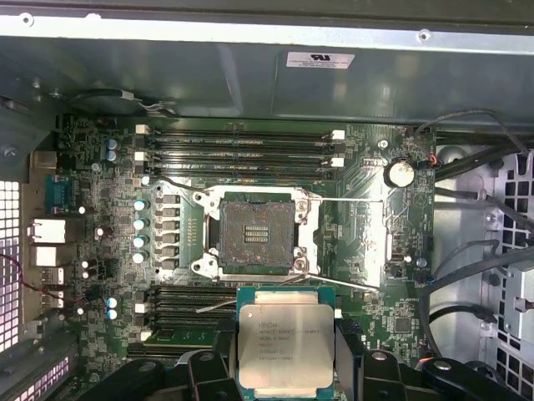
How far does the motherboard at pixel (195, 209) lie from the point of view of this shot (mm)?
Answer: 266 mm
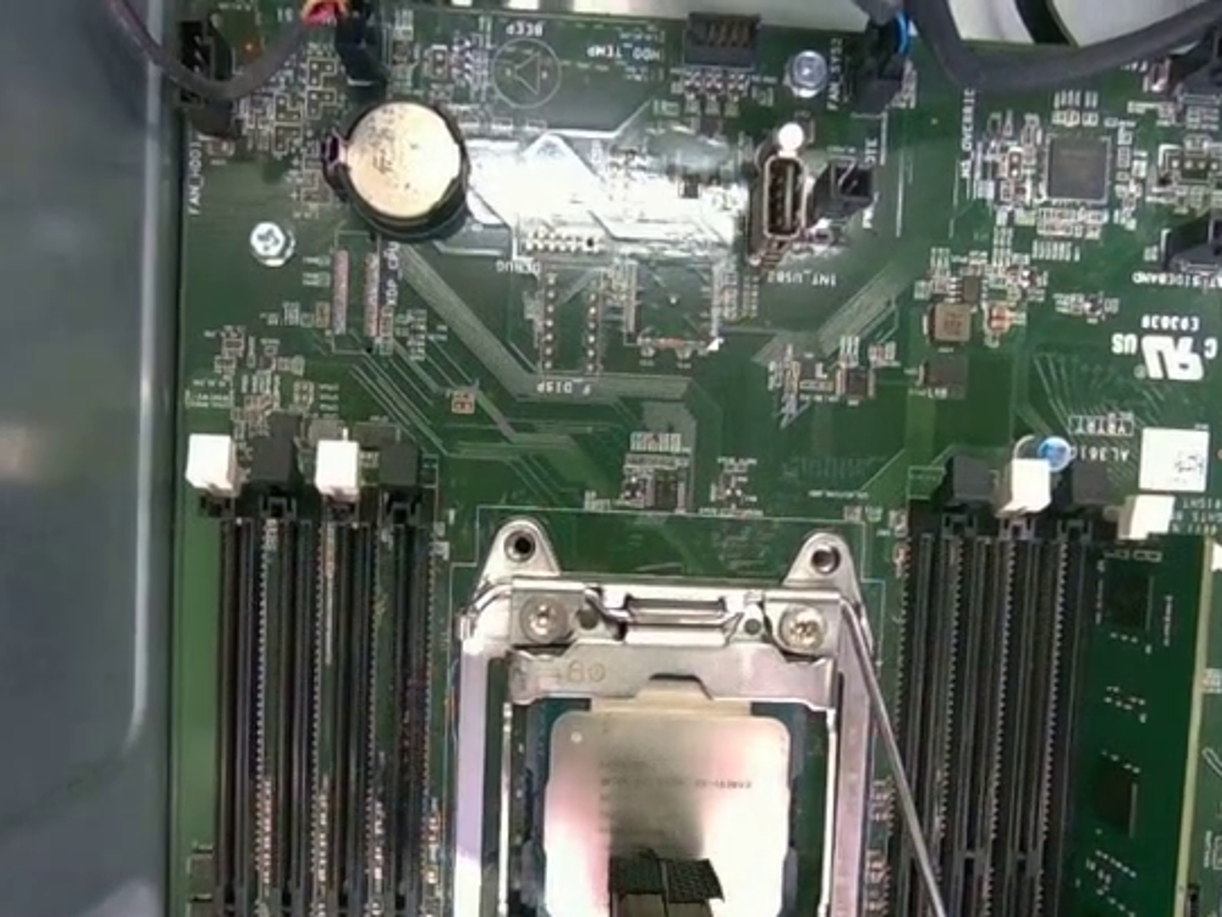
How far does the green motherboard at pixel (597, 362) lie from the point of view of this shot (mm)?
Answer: 165 mm
